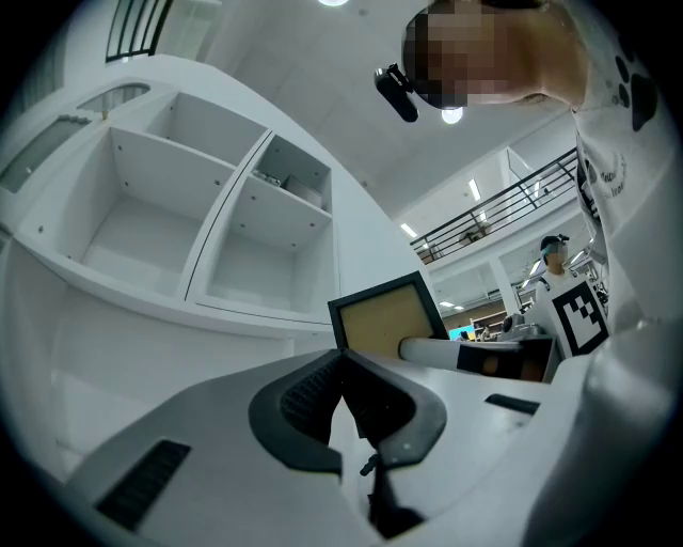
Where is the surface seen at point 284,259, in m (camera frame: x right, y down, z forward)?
(-0.225, -0.052, 0.598)

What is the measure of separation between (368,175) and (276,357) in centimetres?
320.7

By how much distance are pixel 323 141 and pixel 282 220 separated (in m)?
2.642

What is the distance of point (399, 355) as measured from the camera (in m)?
0.143

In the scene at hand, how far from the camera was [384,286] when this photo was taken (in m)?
0.172

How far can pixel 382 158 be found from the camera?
245.2cm

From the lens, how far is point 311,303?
450mm

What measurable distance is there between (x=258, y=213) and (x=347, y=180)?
1304mm

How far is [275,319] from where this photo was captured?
0.271m

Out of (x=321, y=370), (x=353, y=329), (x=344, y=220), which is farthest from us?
(x=344, y=220)

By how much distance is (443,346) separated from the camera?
0.372 ft

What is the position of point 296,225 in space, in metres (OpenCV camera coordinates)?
(-0.152, -0.151, 0.502)

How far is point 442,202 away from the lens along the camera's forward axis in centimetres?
296.7

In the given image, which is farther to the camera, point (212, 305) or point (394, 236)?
point (394, 236)

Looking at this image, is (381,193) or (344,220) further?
(381,193)

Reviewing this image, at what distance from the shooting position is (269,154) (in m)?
0.528

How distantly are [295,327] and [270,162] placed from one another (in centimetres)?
65.6
